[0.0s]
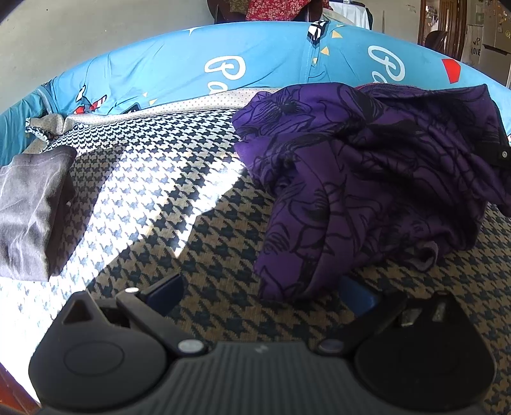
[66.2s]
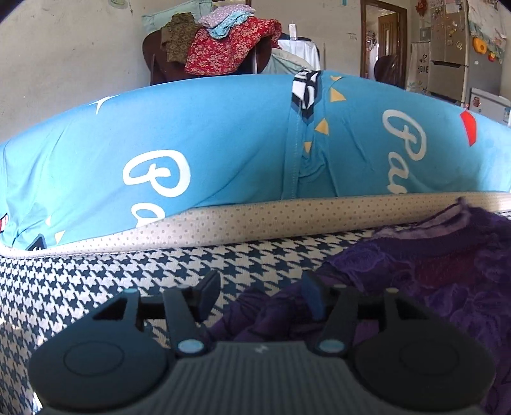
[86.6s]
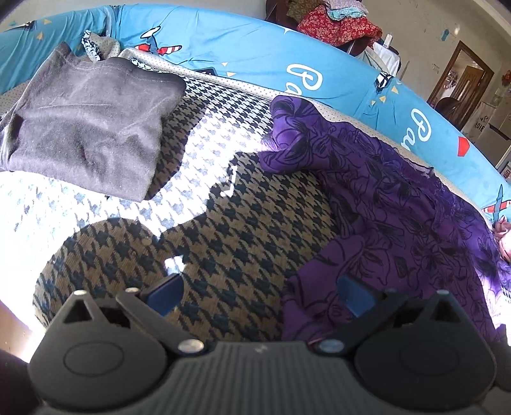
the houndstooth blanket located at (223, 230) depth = 8.8 inches
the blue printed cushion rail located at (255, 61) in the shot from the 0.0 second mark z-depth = 14.5 inches
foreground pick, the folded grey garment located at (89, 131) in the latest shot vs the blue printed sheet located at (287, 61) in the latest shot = the folded grey garment
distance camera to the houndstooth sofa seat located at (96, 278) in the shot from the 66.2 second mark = 8.3 inches
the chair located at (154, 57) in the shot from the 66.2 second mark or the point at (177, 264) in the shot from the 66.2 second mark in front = the point at (177, 264) in the shot from the 66.2 second mark
